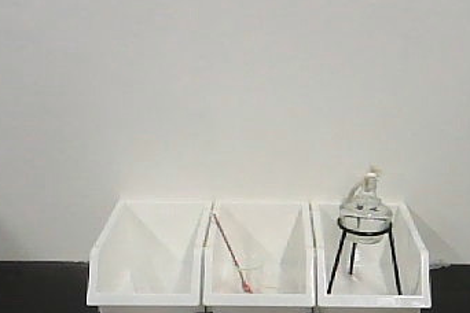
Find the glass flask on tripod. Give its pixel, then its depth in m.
(366, 217), 1.005 m
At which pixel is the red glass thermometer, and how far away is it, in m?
(243, 282), 1.046 m
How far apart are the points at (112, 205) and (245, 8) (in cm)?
37.6
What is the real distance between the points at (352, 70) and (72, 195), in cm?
49.0
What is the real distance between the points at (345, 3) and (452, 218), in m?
0.384
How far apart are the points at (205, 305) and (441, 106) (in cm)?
47.2
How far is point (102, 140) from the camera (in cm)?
106.3
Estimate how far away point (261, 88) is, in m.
1.030
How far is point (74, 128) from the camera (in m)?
1.058
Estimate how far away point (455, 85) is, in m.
1.026
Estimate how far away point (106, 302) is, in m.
0.924
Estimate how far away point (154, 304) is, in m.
0.927
